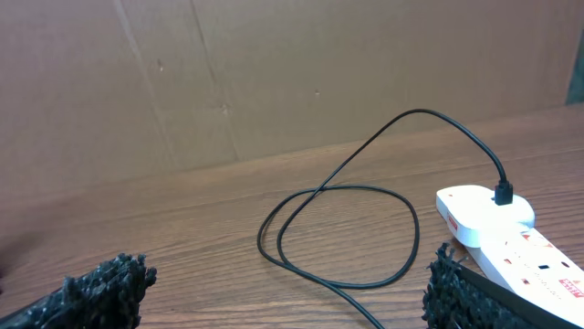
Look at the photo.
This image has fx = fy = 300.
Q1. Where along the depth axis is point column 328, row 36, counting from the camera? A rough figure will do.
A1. 54 centimeters

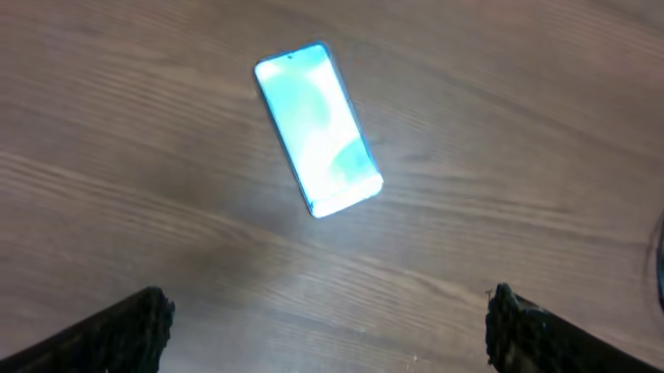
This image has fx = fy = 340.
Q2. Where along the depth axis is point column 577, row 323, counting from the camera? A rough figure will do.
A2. 39 centimeters

